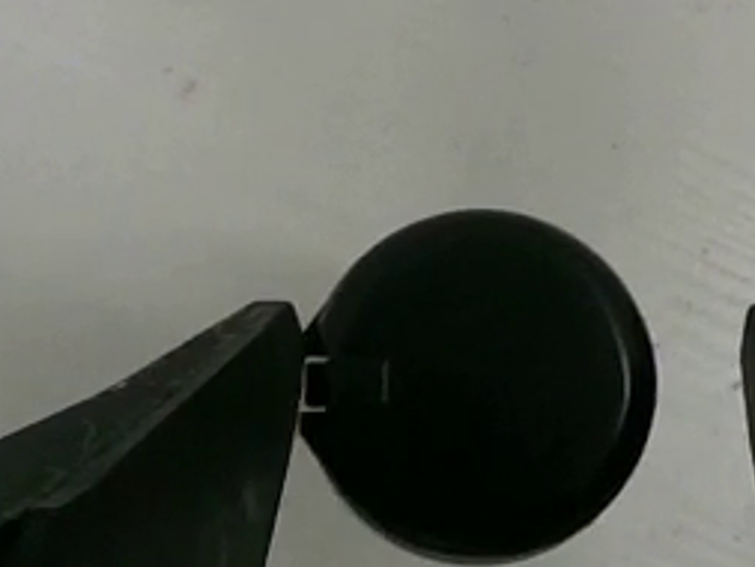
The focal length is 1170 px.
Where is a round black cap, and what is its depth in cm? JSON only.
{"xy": [481, 386], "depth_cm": 13.3}
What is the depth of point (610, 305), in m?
0.14
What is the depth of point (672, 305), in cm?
23.9
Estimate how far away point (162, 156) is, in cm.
24.1
